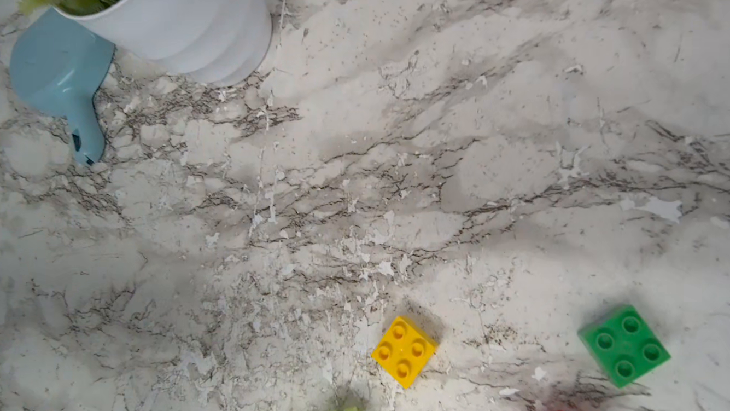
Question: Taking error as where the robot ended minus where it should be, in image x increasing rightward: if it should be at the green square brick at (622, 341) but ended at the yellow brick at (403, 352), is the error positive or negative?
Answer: negative

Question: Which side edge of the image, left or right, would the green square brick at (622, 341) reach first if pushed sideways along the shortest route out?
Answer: right

